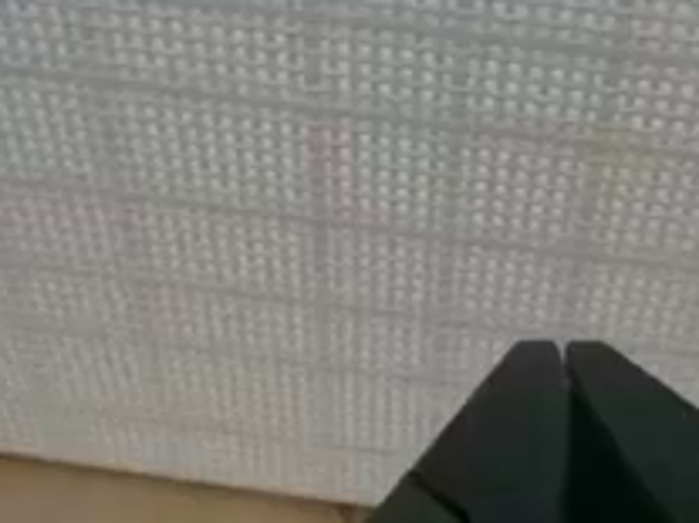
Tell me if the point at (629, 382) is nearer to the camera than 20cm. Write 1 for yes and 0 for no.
1
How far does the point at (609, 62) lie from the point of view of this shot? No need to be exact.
That's 18cm.
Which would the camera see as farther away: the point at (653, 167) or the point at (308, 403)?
I'd go with the point at (308, 403).
